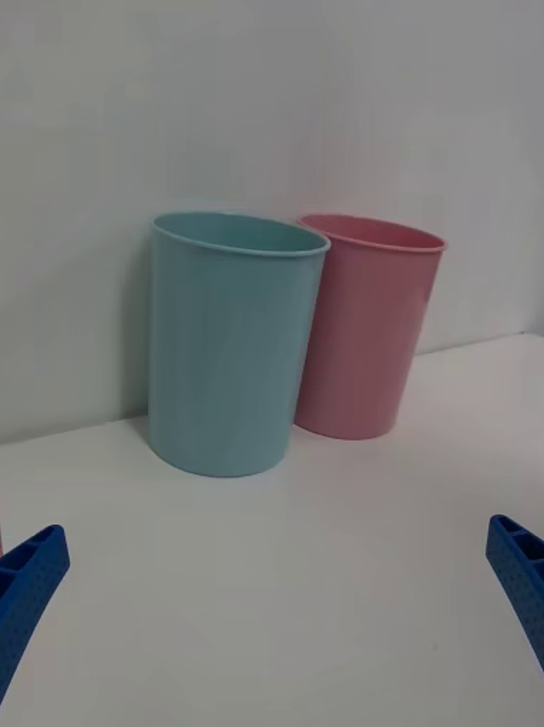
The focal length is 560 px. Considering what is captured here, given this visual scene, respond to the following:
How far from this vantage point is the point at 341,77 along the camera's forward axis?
0.605 meters

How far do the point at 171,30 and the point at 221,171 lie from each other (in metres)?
0.128

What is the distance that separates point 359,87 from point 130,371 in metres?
0.400

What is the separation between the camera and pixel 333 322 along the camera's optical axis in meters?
0.582

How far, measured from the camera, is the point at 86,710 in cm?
30.7

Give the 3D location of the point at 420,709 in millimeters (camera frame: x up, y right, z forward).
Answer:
(-207, 89, 325)

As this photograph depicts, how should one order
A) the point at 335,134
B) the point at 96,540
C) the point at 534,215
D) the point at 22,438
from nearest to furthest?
the point at 96,540 → the point at 22,438 → the point at 335,134 → the point at 534,215

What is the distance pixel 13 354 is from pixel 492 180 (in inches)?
26.91

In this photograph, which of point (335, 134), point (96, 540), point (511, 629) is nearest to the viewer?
point (511, 629)

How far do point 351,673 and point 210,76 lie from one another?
506 millimetres

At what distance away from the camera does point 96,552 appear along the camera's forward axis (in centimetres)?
42.7

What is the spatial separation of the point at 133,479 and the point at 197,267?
208 millimetres

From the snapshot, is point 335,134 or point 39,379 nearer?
point 39,379

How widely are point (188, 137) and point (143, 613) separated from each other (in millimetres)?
415

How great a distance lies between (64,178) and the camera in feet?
1.599

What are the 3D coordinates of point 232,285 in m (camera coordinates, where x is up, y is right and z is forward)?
(0.062, -0.031, 0.454)

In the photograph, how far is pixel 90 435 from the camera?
1.896 ft

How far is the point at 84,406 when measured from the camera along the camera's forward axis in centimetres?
58.6

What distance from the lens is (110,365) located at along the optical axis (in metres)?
0.583

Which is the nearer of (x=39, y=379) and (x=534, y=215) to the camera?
(x=39, y=379)

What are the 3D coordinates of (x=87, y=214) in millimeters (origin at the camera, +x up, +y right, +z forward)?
(134, -166, 509)

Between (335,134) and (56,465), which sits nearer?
(56,465)

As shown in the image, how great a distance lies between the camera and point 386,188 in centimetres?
70.7
